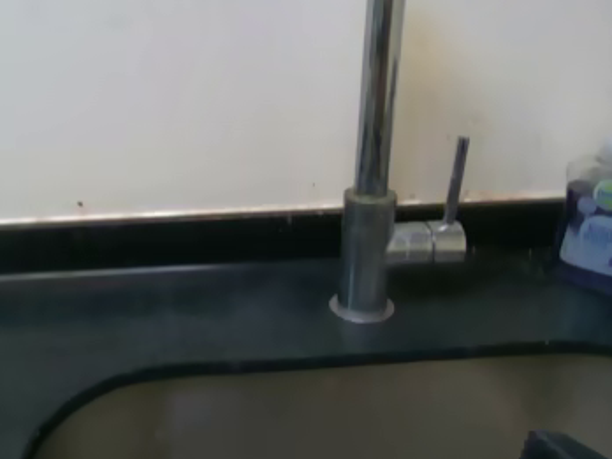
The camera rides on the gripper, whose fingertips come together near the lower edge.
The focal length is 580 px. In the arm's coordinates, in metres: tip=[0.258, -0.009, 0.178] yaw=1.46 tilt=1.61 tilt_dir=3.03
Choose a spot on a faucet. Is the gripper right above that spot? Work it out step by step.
Faucet: pixel (380, 118)
Spot straight below the gripper: below the picture
Error right in the picture ≈ 0.085 m
Error up in the picture ≈ 0.300 m
Picture right, in the arm's axes = (cos(yaw), sin(yaw)) = (cos(1.46), sin(1.46)) = (0.111, 0.994)
Picture up, in the arm's axes = (-sin(yaw), cos(yaw)) = (-0.994, 0.111)
Move = error right × picture right + error up × picture up = 0.085 × (0.111, 0.994) + 0.300 × (-0.994, 0.111) = (-0.289, 0.118) m
Target = tip + move = (0.258, -0.009) + (-0.289, 0.118) = (-0.031, 0.109) m
Length of the move = √((-0.289)² + 0.118²) = 0.312 m
Lined up (within 0.02 m)? 0.312 ≥ 0.02, so no
